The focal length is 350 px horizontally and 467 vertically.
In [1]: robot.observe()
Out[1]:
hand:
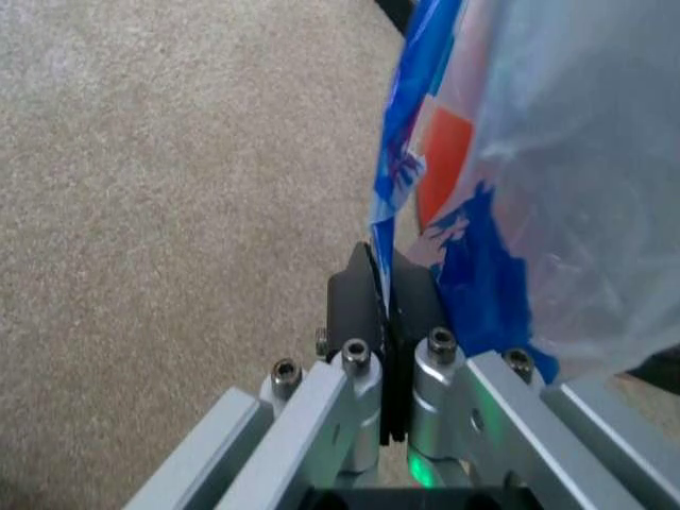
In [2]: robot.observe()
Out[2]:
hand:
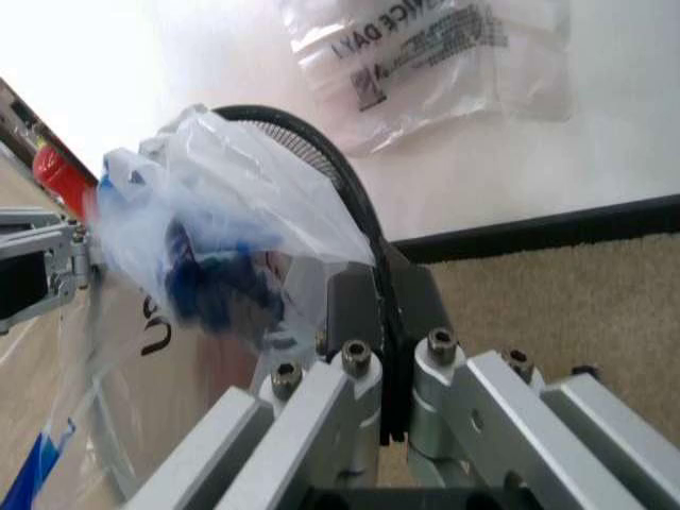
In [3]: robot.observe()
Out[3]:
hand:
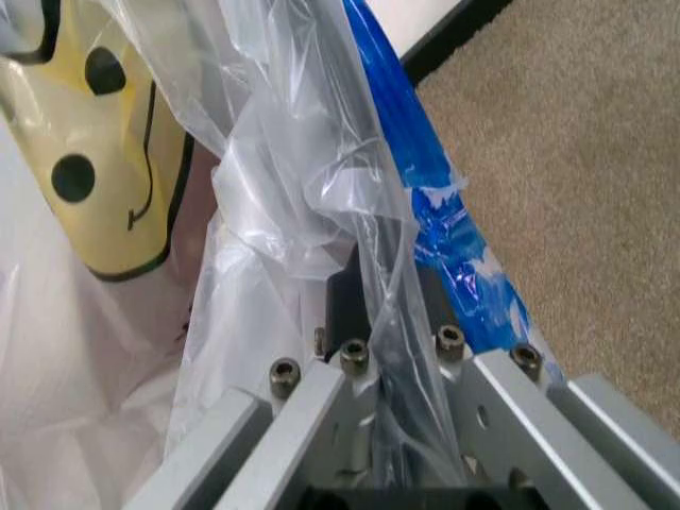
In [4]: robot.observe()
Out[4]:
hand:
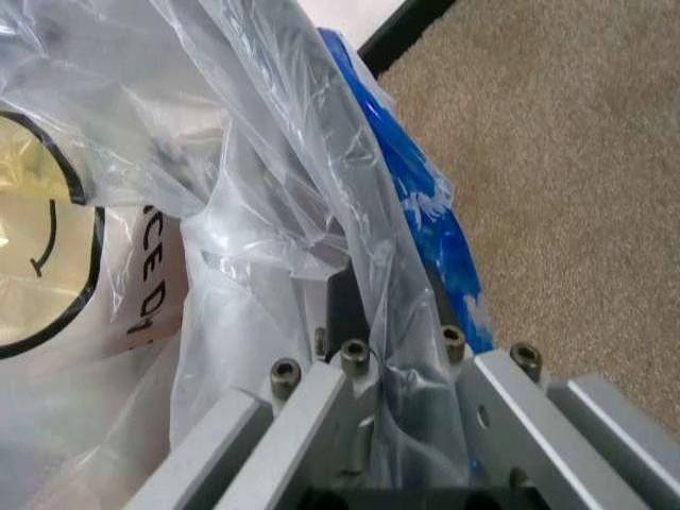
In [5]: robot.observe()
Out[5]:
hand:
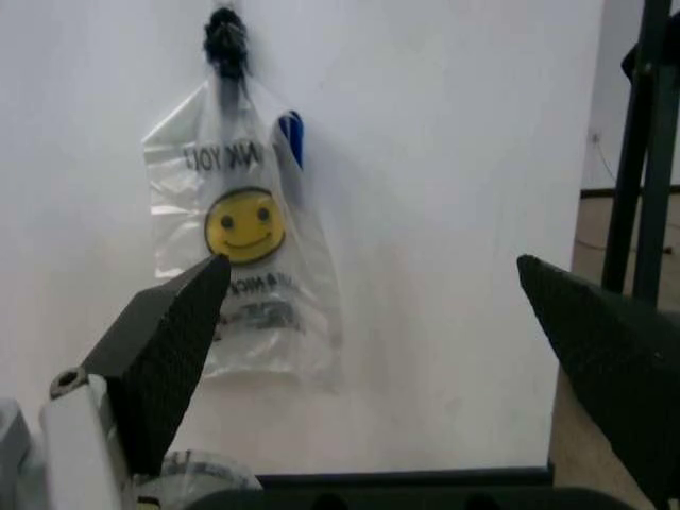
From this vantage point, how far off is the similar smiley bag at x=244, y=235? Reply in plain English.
Approximately 0.519 metres.
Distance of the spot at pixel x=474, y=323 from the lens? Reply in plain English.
The spot at pixel x=474, y=323 sits about 0.562 metres away.
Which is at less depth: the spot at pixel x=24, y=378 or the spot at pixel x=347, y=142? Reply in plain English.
The closer one is the spot at pixel x=347, y=142.
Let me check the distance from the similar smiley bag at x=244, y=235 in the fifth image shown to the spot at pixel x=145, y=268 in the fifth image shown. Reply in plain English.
Somewhere around 0.181 metres.
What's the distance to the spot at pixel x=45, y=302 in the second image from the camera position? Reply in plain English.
The depth is 0.219 metres.
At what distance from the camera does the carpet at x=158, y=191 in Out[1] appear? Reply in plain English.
0.356 metres, roughly.
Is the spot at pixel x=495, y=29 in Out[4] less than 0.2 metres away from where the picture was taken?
No
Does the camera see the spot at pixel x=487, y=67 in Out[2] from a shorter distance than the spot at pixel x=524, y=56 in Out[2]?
No
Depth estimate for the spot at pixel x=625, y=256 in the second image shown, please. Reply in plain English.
That's 0.468 metres.
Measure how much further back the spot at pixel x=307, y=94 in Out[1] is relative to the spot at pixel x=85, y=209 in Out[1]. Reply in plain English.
About 0.146 metres further away.
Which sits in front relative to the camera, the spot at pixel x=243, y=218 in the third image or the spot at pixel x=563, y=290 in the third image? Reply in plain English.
The spot at pixel x=243, y=218 in the third image, it seems.
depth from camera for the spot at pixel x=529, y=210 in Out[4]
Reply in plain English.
0.360 metres, roughly.
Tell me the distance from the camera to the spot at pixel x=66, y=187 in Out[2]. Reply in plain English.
About 0.813 metres.
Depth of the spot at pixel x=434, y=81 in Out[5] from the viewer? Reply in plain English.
It's 0.482 metres away.
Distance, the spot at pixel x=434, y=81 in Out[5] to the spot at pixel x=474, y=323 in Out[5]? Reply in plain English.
It's about 0.292 metres.
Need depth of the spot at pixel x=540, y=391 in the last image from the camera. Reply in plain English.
0.588 metres from the camera.
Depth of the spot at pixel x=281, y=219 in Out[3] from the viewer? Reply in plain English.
It's about 0.126 metres away.
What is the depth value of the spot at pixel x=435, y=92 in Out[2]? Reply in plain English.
0.414 metres, roughly.
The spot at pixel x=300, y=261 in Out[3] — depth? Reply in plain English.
It's 0.125 metres away.
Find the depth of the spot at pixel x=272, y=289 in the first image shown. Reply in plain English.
Around 0.350 metres.
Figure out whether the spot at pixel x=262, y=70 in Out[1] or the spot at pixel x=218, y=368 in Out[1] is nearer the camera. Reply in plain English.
Pretty sure it's the spot at pixel x=218, y=368 in Out[1].
